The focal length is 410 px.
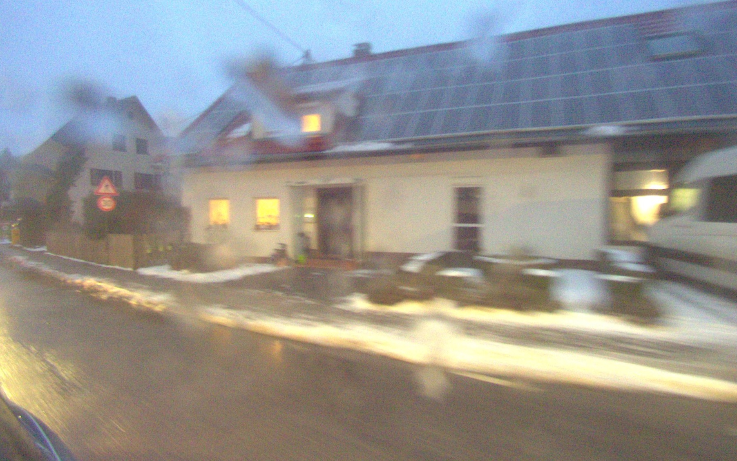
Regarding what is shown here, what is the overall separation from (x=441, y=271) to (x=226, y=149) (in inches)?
426

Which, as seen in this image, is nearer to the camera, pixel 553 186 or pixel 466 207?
pixel 553 186

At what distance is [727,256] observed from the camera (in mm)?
6670

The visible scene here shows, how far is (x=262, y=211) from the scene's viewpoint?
15.2 metres

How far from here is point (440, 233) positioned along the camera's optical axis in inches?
489

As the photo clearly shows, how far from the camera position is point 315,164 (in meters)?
13.9

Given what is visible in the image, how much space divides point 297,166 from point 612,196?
9656 millimetres

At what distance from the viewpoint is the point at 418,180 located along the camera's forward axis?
41.5 ft

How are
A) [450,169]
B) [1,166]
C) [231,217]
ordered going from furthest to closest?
[1,166] → [231,217] → [450,169]

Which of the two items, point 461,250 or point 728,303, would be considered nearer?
point 728,303

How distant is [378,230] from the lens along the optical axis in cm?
1314

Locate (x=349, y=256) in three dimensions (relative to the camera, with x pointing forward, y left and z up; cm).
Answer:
(1226, 57, -76)

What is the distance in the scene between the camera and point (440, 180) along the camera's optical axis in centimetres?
1237

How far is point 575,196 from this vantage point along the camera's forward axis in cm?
1102

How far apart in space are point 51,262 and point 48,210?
12153 mm

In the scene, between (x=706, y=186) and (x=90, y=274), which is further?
(x=90, y=274)

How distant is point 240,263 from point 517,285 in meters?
11.1

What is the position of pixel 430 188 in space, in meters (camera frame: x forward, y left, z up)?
(12.50, -1.89, 1.26)

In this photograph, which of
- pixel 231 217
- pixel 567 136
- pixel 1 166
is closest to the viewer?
pixel 567 136

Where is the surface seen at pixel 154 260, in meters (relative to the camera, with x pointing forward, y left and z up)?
(15.01, 7.89, -1.10)

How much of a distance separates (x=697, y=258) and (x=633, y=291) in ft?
9.00

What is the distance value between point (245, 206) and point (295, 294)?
752cm

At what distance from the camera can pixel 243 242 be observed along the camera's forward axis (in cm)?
1516
